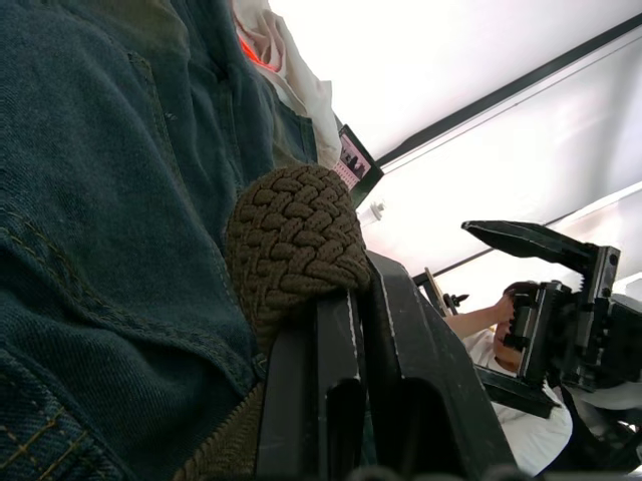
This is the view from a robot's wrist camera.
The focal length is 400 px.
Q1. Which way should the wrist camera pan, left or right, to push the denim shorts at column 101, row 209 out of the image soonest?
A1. right

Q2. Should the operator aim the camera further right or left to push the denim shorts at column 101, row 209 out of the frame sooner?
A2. right

